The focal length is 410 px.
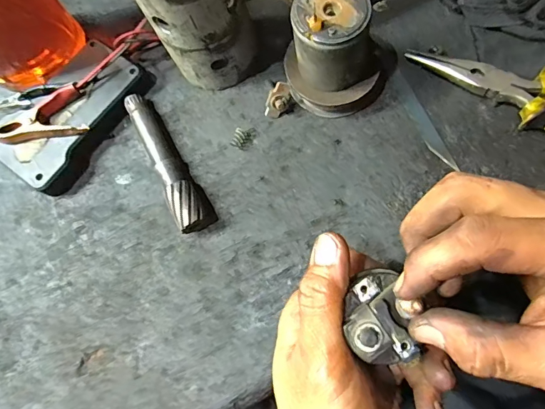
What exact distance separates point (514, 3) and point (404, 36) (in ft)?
0.28

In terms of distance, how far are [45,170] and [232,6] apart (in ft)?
0.59

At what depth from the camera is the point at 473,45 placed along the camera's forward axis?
307 millimetres

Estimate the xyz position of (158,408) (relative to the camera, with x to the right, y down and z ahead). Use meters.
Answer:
(-0.072, 0.131, 0.286)

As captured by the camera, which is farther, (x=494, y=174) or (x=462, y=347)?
(x=494, y=174)

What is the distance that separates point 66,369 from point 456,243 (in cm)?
27.5

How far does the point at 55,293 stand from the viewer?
0.32 meters

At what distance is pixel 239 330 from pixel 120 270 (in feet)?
0.32

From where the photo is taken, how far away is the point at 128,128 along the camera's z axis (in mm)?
340

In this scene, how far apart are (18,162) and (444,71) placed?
326mm

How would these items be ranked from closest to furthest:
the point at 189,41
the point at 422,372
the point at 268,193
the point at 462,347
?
1. the point at 462,347
2. the point at 422,372
3. the point at 189,41
4. the point at 268,193

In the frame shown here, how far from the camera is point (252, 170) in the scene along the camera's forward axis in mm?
317

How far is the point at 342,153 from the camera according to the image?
1.015 ft

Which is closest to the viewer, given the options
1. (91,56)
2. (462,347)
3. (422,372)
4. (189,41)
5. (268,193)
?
(462,347)

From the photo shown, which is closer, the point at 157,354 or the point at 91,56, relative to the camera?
the point at 157,354

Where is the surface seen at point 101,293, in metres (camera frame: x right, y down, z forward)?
(-0.119, 0.062, 0.314)

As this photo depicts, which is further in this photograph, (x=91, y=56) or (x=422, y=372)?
(x=91, y=56)

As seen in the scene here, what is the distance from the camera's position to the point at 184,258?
310 mm

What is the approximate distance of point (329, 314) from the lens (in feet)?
0.65

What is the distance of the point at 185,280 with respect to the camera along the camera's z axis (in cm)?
30.7

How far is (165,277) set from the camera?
1.016 feet

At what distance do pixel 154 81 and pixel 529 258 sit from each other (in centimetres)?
30.4

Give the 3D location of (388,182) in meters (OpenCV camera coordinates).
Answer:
(0.088, -0.017, 0.298)
